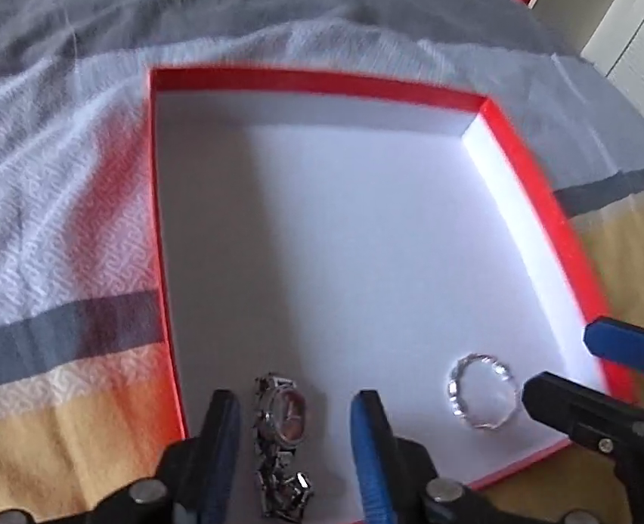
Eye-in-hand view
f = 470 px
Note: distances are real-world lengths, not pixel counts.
I'd like to know the distance between the point at (376, 460) and the point at (572, 158). Roughly is fine.
Around 343 mm, point to point.
Which has the larger depth value, the point at (360, 223) or the point at (478, 7)?
Looks like the point at (478, 7).
Which one is more distant from the lens: the point at (376, 460) or the point at (541, 359)?
The point at (541, 359), I'd say.
